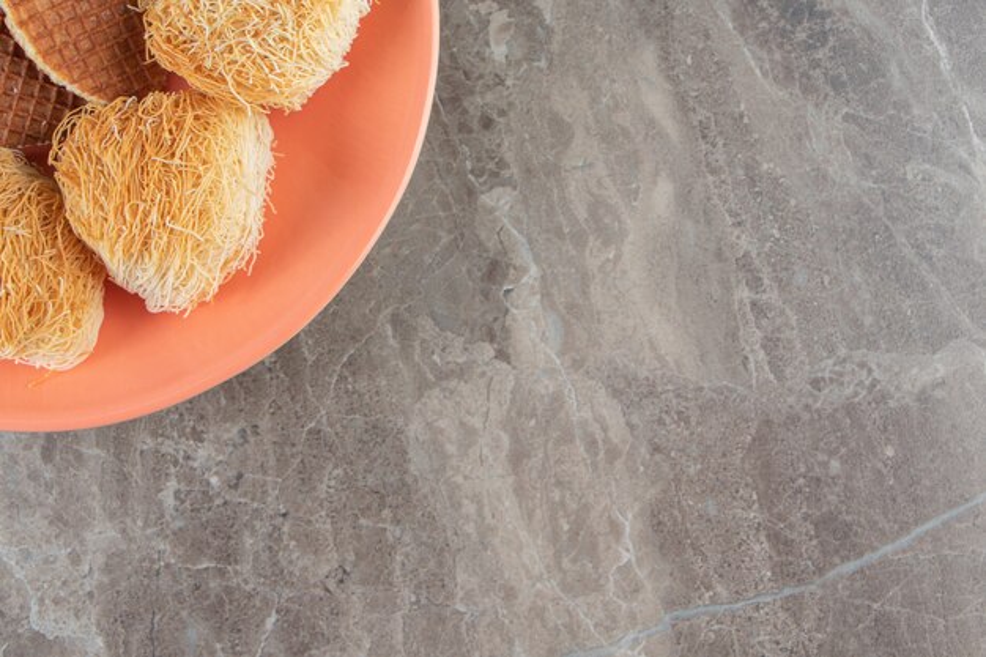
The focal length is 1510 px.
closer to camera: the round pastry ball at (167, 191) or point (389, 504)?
the round pastry ball at (167, 191)
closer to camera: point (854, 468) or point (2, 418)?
point (2, 418)
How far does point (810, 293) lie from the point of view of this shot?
roughly 49.7 cm
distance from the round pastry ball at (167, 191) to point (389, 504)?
roughly 14.3 cm
